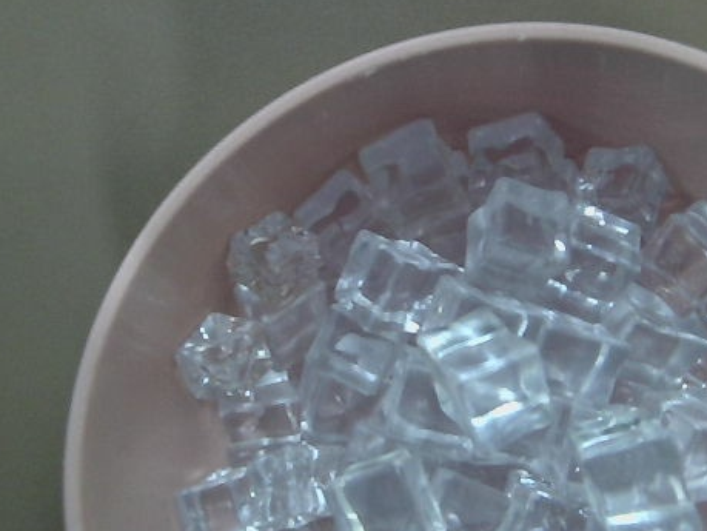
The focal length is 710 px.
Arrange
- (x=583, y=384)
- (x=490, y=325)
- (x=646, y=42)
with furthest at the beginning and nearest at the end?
(x=583, y=384), (x=490, y=325), (x=646, y=42)

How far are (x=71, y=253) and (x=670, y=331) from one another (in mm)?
194

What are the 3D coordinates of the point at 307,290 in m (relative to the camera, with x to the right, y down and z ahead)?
(-0.013, 0.007, 0.203)

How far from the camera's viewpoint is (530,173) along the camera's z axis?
196 millimetres

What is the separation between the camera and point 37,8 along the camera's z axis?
0.788 feet

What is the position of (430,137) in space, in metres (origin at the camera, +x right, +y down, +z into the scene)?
(0.021, -0.035, 0.195)

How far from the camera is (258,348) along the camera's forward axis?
20.5 centimetres

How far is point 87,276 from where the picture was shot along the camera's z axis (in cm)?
25.0

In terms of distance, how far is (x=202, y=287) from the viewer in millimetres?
194

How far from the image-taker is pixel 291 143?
16.6 cm

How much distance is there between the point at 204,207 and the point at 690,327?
0.13 meters

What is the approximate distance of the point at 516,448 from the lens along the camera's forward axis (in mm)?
194

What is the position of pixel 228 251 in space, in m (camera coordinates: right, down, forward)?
(-0.035, -0.004, 0.197)

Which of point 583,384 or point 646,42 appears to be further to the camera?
point 583,384

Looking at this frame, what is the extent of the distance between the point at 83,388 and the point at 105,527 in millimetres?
36

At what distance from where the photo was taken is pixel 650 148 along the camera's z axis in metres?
0.19

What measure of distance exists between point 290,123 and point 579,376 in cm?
10.4

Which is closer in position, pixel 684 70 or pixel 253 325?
pixel 684 70

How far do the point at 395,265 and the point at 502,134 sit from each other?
0.155 ft

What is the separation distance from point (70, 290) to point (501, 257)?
15.3 cm

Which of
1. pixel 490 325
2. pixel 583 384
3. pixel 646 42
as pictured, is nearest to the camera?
pixel 646 42

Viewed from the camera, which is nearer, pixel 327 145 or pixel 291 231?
pixel 327 145

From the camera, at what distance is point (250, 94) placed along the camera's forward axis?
243 millimetres
